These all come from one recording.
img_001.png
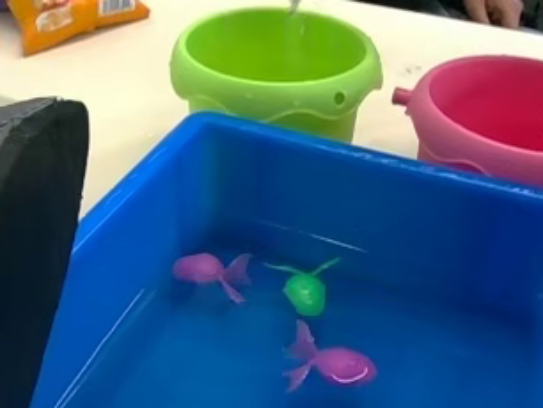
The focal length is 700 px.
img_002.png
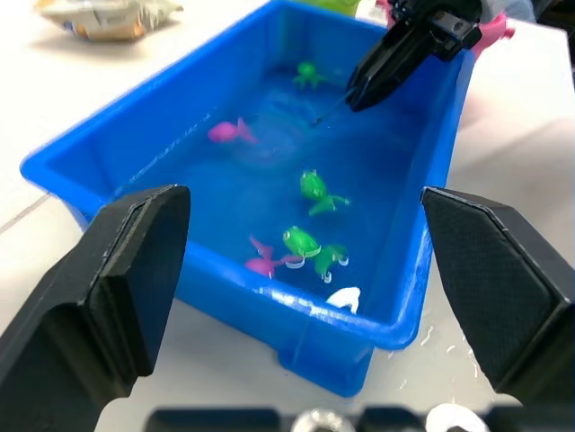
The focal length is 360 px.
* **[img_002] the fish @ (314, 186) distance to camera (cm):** 25.0
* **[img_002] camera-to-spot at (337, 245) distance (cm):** 22.6
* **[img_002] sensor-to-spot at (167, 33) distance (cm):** 46.7
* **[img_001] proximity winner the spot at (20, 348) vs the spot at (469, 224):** spot at (20, 348)
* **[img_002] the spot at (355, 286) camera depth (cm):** 20.9
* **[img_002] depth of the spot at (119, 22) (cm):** 39.8
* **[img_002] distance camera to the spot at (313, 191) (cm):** 24.9
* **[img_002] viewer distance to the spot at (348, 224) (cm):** 24.0
